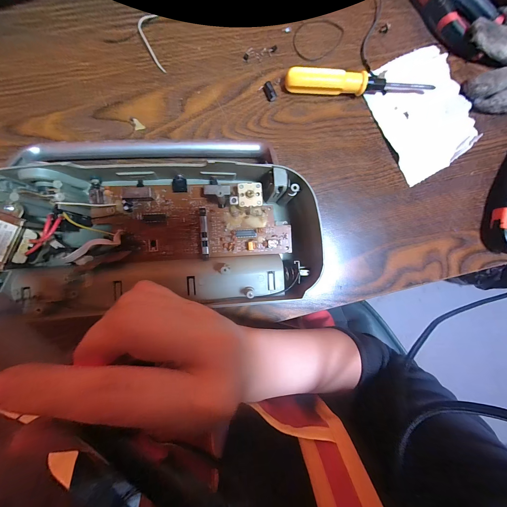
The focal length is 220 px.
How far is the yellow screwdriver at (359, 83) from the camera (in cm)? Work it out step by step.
Opposite edges: (284, 79), (435, 88)
Real size across the view ≈ 15.7 cm
Size in pixels = √((435 − 284)² + (88 − 79)²) = 151 px
Distance = focal length × real size ÷ size in pixels = 220 × 15.7 ÷ 151 = 22.9 cm
